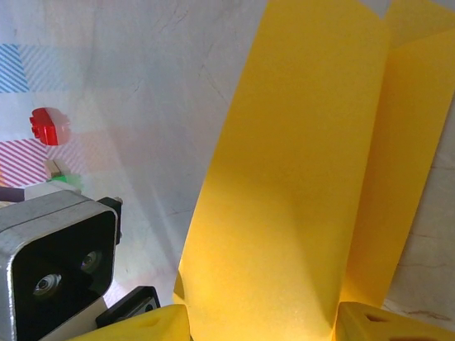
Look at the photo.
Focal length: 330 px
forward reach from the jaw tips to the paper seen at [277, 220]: 0.011 metres.
